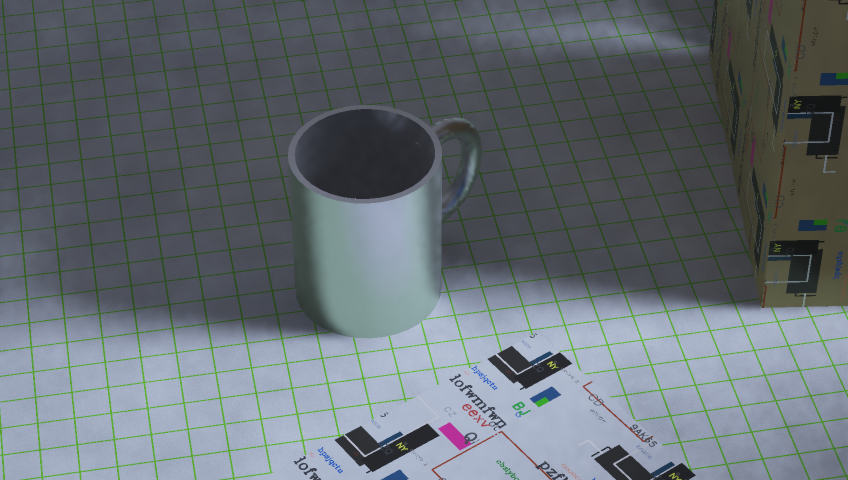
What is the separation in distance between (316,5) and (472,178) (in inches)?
8.02

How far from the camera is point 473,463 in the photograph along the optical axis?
0.955 meters

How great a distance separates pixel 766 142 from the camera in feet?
3.285

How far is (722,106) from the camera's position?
112.5 cm

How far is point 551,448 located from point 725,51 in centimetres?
25.6

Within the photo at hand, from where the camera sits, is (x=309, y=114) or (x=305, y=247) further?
(x=309, y=114)

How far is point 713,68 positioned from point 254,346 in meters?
0.301

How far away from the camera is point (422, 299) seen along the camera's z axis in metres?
1.012

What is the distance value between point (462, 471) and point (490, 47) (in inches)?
11.84

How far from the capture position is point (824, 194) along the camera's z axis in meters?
0.980

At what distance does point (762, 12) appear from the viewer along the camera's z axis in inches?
39.53

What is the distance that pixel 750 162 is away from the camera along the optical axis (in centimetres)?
104.5

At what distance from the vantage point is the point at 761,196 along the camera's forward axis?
1018 mm

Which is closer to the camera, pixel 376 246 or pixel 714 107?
pixel 376 246

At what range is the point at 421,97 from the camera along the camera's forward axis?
1144mm

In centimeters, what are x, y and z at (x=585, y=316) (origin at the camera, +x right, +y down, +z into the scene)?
(7.4, 3.5, 102.3)

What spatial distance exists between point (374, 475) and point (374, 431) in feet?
0.084

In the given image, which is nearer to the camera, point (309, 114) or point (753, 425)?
point (753, 425)

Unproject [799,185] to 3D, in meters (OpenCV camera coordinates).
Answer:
(0.165, -0.024, 0.976)

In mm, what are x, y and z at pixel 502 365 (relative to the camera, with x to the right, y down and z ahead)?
(35, 56, 999)

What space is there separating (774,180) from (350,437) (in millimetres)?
219
